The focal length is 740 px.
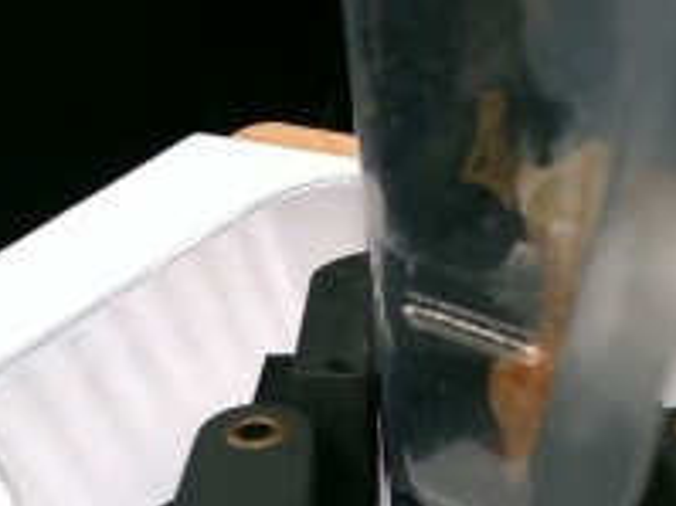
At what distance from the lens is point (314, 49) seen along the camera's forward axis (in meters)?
1.648

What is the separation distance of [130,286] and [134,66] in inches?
48.49

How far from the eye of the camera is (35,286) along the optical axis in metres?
0.413

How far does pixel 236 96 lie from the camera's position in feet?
5.017

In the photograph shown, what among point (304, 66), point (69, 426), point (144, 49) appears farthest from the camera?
point (304, 66)

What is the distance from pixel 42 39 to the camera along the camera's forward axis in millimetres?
1223

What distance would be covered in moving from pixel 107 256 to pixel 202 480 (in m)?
0.373

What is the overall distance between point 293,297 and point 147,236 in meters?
0.210

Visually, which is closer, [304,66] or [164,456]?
[164,456]

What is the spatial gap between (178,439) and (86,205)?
30.3cm

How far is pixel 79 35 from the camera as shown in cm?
126.9

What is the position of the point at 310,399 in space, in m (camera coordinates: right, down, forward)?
(-0.003, 0.016, 0.082)

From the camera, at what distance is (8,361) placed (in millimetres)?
191

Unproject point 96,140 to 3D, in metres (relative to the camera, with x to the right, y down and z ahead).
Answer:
(-0.419, -0.195, 1.326)

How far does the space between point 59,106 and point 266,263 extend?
3.772 feet

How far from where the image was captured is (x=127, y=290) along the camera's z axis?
0.208 m

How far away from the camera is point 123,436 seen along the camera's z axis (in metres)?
0.215

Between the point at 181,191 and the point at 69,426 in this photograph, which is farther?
the point at 181,191

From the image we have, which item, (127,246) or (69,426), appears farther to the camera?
(127,246)

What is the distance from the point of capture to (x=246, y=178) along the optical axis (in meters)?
0.457

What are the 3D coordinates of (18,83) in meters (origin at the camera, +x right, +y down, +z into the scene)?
(-0.504, -0.268, 1.210)

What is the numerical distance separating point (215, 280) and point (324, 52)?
4.851 feet

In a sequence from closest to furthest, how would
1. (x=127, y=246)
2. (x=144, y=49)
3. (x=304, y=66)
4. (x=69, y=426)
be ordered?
(x=69, y=426)
(x=127, y=246)
(x=144, y=49)
(x=304, y=66)
